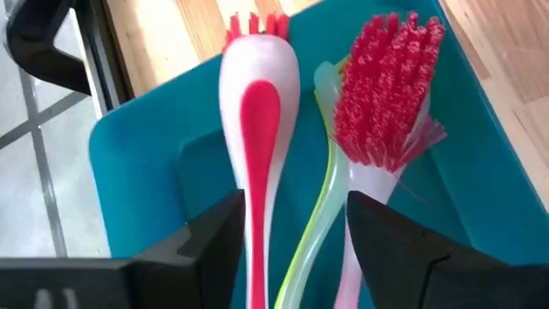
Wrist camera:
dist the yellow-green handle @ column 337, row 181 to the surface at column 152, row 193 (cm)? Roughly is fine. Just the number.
12
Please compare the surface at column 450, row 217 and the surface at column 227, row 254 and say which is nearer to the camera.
surface at column 227, row 254
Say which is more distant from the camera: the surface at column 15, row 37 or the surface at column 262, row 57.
surface at column 15, row 37
